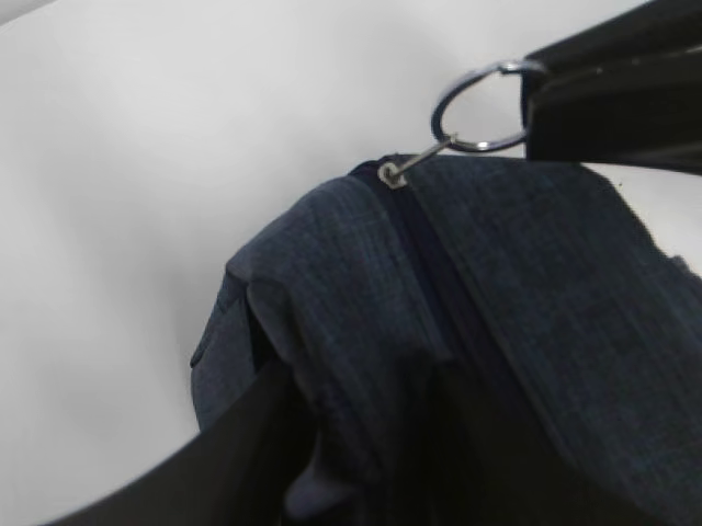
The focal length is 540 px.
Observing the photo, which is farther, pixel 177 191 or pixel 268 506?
pixel 177 191

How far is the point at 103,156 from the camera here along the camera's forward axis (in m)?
0.344

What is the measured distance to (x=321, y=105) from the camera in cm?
35.8

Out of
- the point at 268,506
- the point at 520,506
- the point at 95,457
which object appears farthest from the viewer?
the point at 95,457

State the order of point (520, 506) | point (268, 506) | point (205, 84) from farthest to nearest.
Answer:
point (205, 84) > point (268, 506) > point (520, 506)

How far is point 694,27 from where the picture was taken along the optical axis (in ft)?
0.299

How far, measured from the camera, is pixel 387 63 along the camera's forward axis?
369 mm

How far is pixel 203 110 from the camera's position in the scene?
356 mm

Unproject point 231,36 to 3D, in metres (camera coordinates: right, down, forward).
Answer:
(-0.082, -0.144, 0.374)

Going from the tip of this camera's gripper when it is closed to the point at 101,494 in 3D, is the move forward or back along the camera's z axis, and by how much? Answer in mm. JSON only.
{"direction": "forward", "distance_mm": 164}

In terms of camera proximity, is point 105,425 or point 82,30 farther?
point 82,30

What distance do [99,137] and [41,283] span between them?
98 mm

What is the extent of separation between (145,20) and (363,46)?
15.2cm

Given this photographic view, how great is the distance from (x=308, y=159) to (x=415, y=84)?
0.090m

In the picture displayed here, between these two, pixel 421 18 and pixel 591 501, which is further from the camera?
pixel 421 18

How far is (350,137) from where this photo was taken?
0.350 meters

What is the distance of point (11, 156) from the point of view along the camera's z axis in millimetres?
343

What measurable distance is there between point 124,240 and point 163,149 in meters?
0.064

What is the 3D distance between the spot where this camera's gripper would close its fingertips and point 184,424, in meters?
0.208

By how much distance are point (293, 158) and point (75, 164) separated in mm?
137

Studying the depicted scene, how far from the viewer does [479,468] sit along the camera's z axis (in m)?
0.082

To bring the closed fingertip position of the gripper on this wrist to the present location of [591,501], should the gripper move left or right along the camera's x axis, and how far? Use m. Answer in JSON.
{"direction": "right", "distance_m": 0.028}

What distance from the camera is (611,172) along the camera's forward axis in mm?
349

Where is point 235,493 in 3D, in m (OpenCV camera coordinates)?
(-0.015, 0.031, 0.069)

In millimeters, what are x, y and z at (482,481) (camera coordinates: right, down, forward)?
(20, 36, 82)

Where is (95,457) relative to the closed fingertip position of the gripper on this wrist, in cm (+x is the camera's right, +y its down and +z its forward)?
(-13.8, 8.2, 17.0)

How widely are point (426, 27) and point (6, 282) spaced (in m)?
0.314
